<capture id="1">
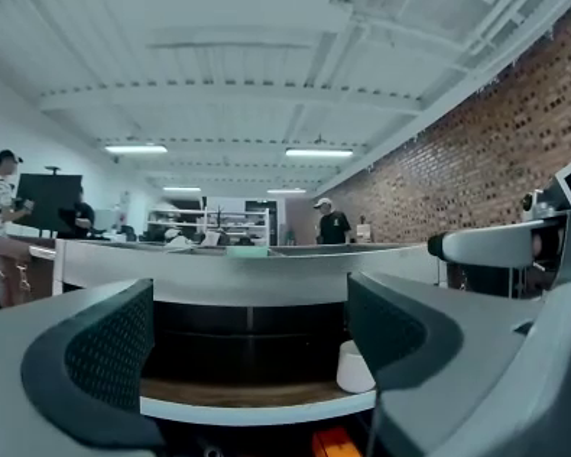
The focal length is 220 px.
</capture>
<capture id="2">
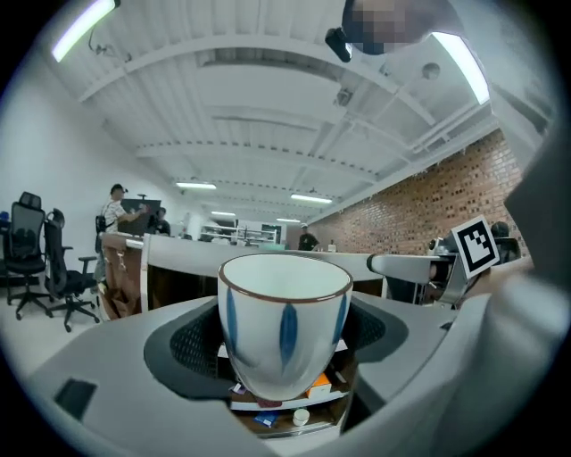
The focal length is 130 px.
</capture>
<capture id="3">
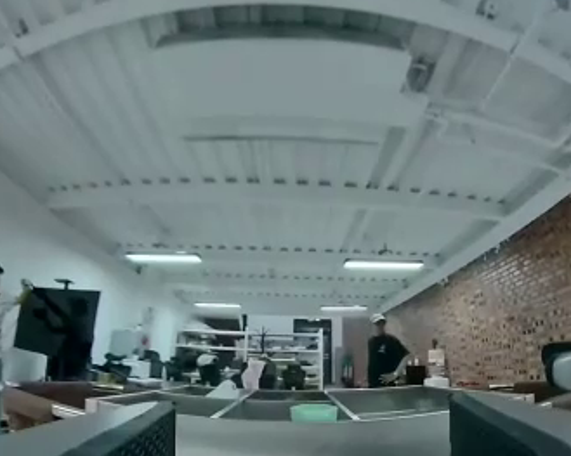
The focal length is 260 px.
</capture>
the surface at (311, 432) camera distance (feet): 1
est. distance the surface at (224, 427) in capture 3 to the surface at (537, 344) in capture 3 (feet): 10
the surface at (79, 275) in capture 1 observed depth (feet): 1
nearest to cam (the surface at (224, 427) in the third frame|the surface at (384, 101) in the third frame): surface at (224, 427) in the third frame
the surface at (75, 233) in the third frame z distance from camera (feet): 11
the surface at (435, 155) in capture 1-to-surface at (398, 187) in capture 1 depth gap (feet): 3
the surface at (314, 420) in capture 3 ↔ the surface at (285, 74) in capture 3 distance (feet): 5
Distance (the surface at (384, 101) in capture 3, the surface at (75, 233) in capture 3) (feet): 14
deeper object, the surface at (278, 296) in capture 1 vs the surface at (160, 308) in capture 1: surface at (160, 308) in capture 1
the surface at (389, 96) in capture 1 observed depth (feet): 8
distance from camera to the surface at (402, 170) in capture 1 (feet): 11
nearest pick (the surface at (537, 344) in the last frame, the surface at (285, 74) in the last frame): surface at (285, 74) in the last frame
